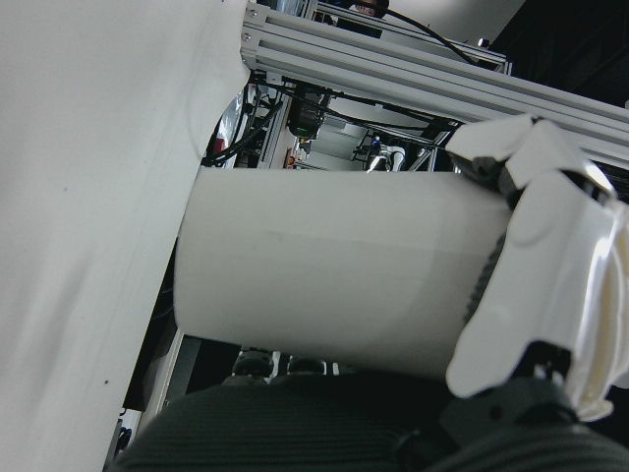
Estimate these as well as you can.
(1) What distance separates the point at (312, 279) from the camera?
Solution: In camera coordinates, the point at (312, 279) has a depth of 10.7 centimeters.
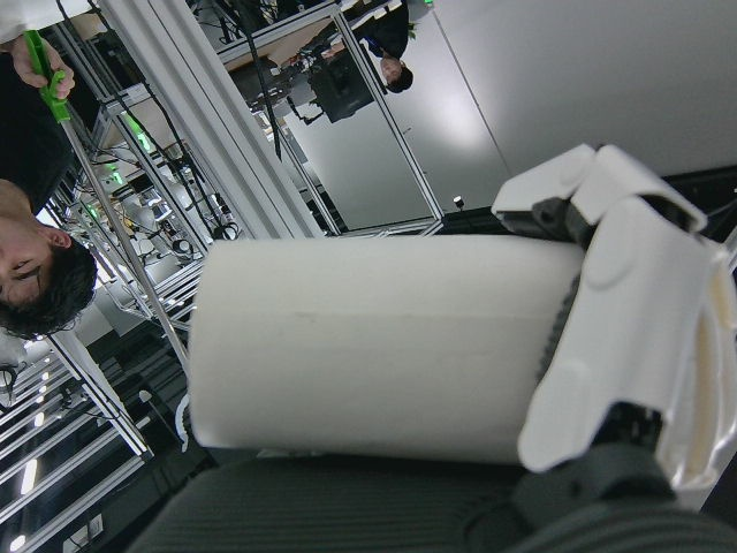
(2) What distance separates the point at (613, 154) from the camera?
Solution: In camera coordinates, the point at (613, 154) has a depth of 9.7 centimeters.
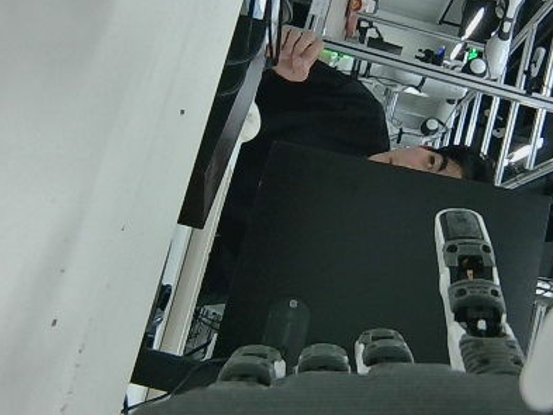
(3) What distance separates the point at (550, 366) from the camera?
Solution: In camera coordinates, the point at (550, 366) has a depth of 8.1 centimeters.
